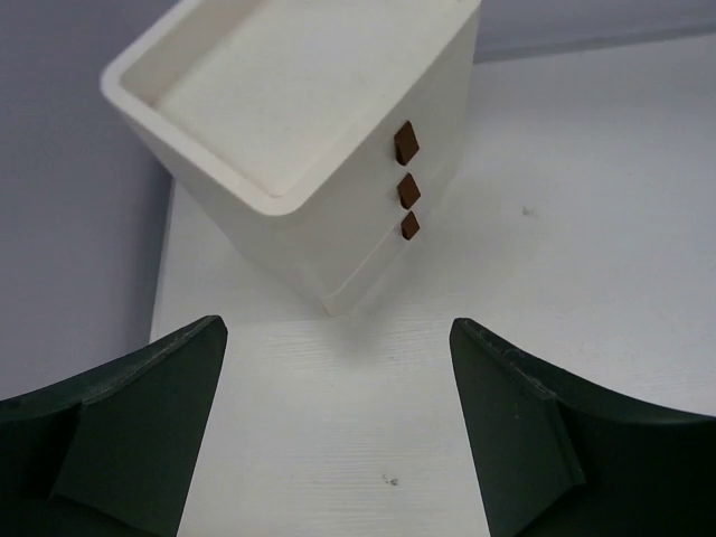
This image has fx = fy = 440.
The spot at pixel (348, 192) lies at roughly 13 in from the camera.
Relative to the camera, the spot at pixel (254, 133) sits at a depth of 13 in.
Looking at the spot at pixel (411, 262) and the spot at pixel (503, 453), the one further back is the spot at pixel (411, 262).
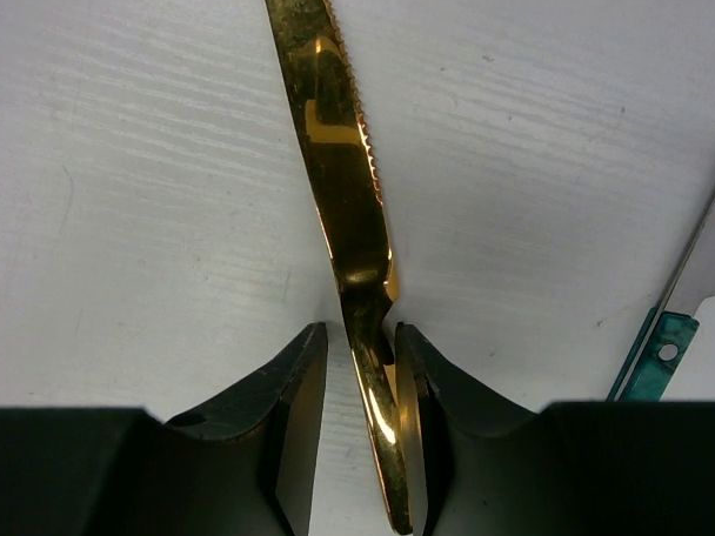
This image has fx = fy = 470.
The spot at pixel (482, 39) lies at roughly 5 in from the camera.
Relative to the camera, the spot at pixel (239, 352) sits at a depth of 6 in.
Looking at the spot at pixel (144, 96) and the spot at pixel (268, 328), the one further back is the spot at pixel (268, 328).
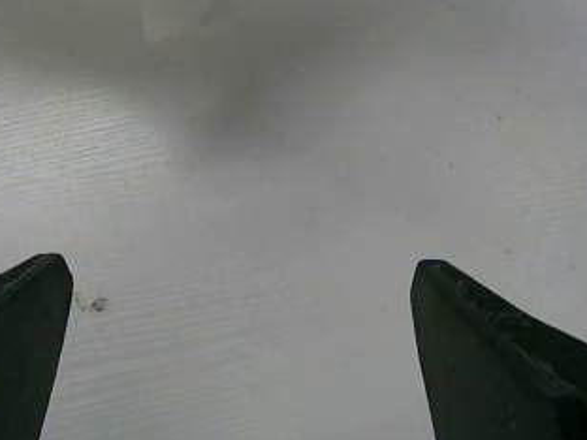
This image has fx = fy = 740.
The spot at pixel (469, 316) lies at roughly 4 in from the camera.
Relative to the camera, the spot at pixel (480, 377) sits at a depth of 4 in.
Looking at the spot at pixel (486, 410) and the spot at pixel (189, 346), the one further back is the spot at pixel (189, 346).
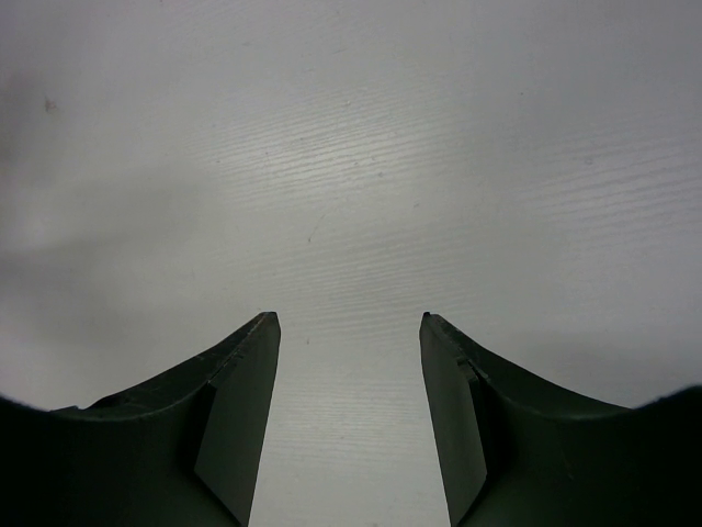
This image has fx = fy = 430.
The spot at pixel (234, 245) lies at roughly 12 in from the camera.
Relative to the camera, the spot at pixel (210, 227) sits at a depth of 12 in.
Looking at the spot at pixel (482, 125) and the spot at pixel (514, 390), the one further back is the spot at pixel (482, 125).
